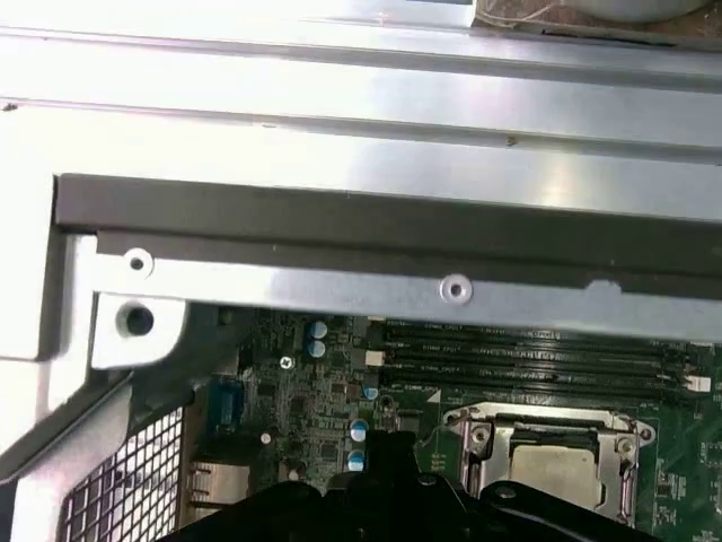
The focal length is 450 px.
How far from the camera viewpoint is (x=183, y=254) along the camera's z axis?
0.07m

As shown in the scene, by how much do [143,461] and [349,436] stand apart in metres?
0.10

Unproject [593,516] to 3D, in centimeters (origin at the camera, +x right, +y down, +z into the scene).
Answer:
(5.1, 5.2, 9.7)

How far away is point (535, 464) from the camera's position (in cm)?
20.7

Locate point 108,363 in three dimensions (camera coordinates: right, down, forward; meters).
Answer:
(-0.040, 0.014, 0.072)

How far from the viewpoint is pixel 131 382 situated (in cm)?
8.6

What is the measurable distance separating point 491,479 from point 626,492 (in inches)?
2.53

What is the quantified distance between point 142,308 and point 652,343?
22.7 centimetres

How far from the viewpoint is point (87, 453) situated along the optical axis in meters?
0.09

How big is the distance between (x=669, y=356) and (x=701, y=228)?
0.572 ft

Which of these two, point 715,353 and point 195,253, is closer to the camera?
point 195,253

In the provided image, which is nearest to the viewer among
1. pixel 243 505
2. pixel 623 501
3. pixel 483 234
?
pixel 483 234

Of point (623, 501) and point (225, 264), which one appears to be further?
point (623, 501)

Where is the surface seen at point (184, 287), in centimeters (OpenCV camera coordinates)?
(-2.7, 0.2, 7.0)

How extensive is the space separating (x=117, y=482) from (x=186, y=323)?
3.68 inches

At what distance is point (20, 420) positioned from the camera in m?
0.07

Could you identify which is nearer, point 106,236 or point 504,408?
point 106,236

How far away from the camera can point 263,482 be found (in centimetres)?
21.0

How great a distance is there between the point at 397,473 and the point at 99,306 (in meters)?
0.09

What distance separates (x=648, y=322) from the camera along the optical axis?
0.226 feet

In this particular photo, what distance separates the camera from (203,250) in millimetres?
70

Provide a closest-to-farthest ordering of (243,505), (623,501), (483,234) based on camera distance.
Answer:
(483,234) → (243,505) → (623,501)

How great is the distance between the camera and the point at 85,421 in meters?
0.09
